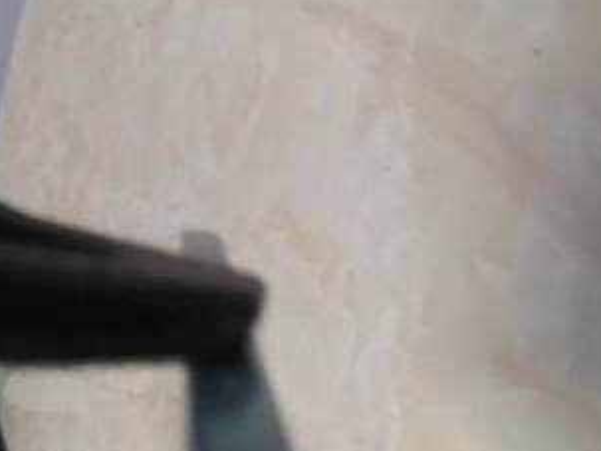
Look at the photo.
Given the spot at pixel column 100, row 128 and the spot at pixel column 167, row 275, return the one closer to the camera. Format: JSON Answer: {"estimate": "spot at pixel column 167, row 275"}
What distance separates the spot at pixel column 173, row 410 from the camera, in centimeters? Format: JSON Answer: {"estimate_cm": 35.9}
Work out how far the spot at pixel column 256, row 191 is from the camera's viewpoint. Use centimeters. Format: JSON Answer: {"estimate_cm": 32.4}
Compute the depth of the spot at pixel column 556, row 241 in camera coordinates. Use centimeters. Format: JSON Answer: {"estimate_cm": 20.3}
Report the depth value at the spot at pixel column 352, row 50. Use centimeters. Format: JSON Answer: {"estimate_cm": 28.4}
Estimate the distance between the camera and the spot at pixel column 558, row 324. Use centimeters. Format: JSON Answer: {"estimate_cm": 19.9}
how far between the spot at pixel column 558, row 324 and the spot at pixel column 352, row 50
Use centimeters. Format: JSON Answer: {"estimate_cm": 11.5}
